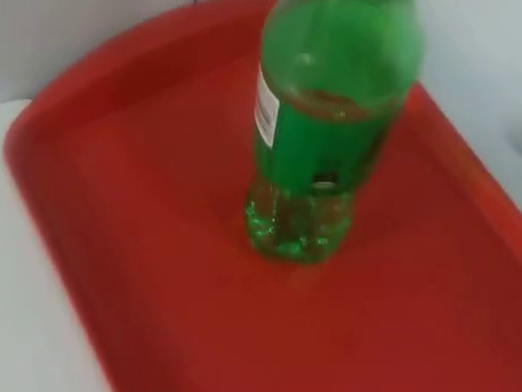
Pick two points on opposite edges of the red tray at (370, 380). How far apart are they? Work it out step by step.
Real size ≈ 25.0 cm
Edge pixels: (106, 371), (497, 187)
Size in the image = √((497 - 106)² + (371 - 187)²) = 432 px
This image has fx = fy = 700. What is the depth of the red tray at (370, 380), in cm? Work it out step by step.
Distance = focal length × real size / size in the image = 700 × 25.0 / 432 = 40.5 cm
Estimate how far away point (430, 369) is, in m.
0.384
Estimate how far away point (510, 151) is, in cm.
43.8
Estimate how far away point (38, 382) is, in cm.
39.1
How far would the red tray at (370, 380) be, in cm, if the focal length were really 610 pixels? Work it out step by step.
Distance = focal length × real size / size in the image = 610 × 25.0 / 432 = 35.3 cm
